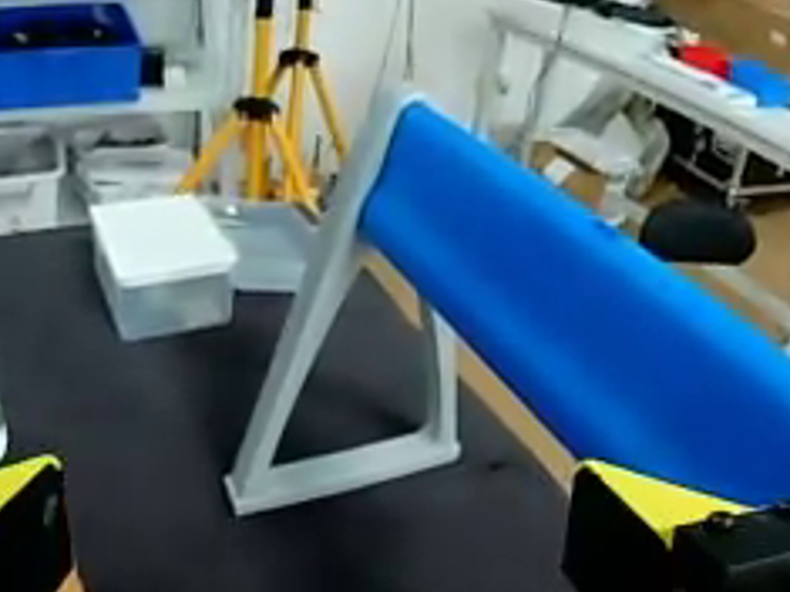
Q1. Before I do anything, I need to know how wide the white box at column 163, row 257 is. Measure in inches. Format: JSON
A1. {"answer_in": 4.4}

